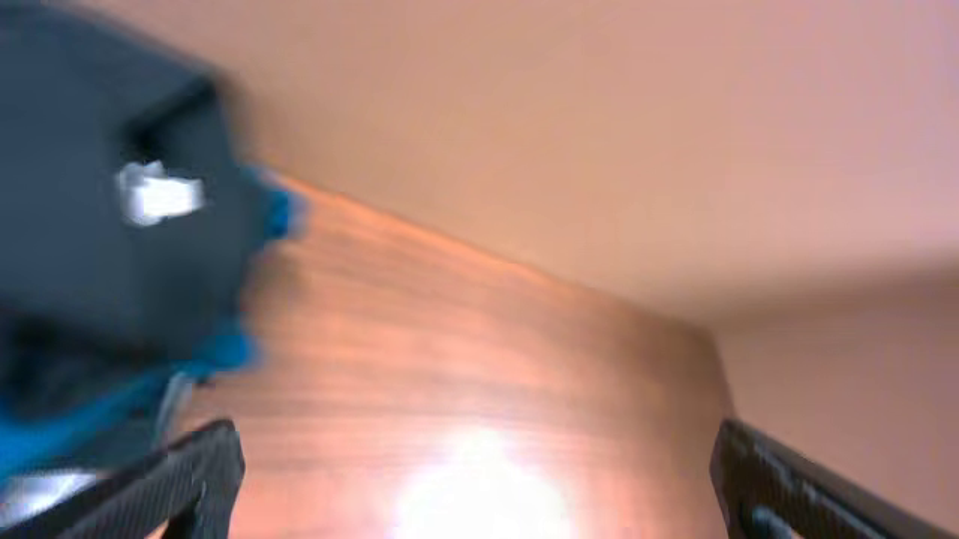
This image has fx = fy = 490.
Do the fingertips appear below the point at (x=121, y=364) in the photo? Yes.
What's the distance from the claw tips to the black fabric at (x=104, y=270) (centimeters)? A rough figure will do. Roughly 17 centimeters.
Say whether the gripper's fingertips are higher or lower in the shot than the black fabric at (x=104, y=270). Lower.
